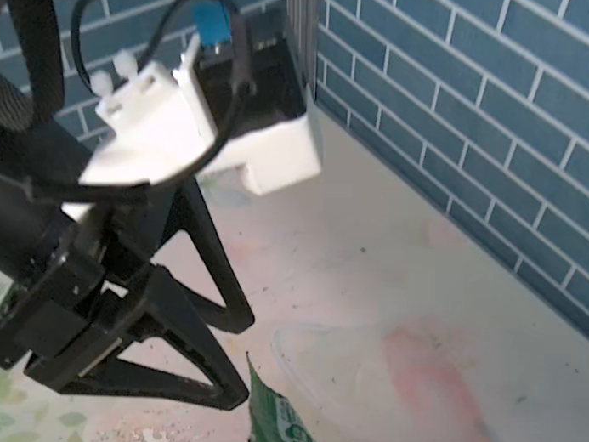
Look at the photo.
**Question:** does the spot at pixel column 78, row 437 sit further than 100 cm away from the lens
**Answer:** no

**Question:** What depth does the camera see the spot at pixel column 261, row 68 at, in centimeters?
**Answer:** 20.3

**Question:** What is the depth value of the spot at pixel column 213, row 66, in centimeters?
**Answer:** 20.5

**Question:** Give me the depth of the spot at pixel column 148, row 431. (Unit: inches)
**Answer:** 21.6

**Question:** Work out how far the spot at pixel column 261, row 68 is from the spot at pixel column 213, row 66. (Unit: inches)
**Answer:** 0.6

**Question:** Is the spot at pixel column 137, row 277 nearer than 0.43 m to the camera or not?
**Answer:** yes

